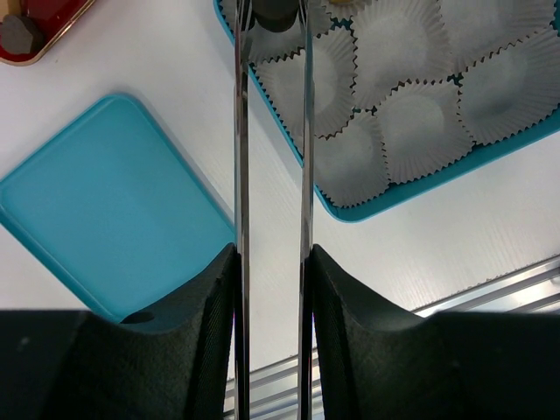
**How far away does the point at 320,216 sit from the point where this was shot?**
Roughly 31.0 centimetres

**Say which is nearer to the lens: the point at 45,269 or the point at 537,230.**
The point at 537,230

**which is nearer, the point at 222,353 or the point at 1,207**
The point at 222,353

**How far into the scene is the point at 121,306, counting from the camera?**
Roughly 36.6 centimetres

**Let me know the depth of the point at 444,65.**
Roughly 22.7 centimetres

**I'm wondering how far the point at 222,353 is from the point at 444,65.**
Roughly 22.5 centimetres

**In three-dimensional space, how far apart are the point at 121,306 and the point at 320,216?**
Roughly 23.6 centimetres

